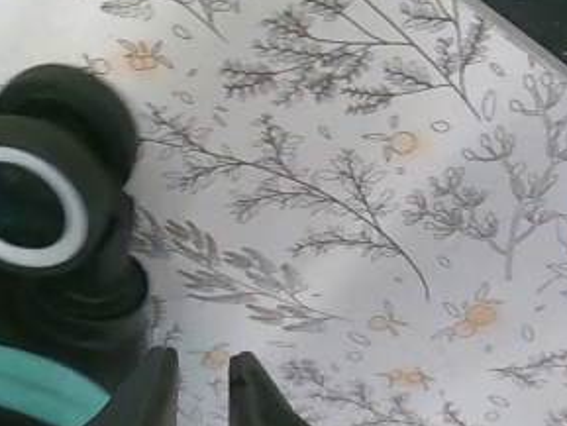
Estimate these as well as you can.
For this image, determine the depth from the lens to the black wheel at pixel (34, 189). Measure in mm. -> Approximately 222 mm.
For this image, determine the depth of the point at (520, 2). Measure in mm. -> Approximately 251 mm.
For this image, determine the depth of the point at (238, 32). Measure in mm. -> Approximately 253 mm.
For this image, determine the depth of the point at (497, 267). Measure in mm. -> Approximately 313 mm.
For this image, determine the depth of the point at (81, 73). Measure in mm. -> Approximately 258 mm.
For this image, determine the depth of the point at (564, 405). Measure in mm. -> Approximately 364 mm.
